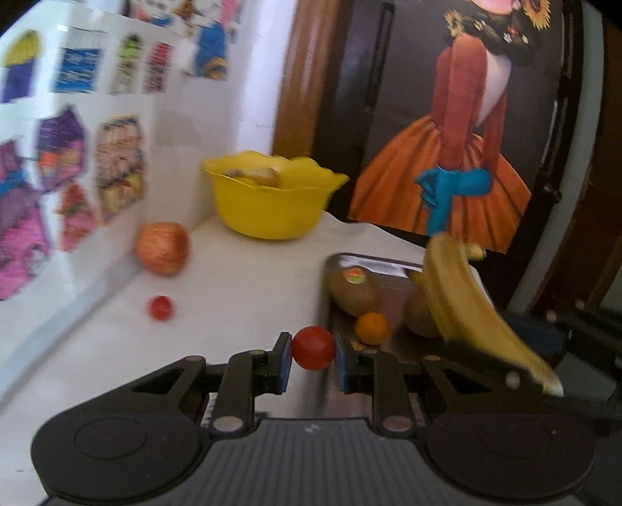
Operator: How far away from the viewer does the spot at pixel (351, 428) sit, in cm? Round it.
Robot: 6 centimetres.
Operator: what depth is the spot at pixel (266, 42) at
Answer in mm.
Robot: 408 millimetres.
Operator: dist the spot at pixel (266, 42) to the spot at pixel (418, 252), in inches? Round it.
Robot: 19 inches.
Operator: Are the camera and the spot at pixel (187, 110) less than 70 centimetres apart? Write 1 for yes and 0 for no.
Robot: 1
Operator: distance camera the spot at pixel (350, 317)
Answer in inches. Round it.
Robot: 12 inches.
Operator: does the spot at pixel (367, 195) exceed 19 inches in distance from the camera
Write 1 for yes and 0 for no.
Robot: 1
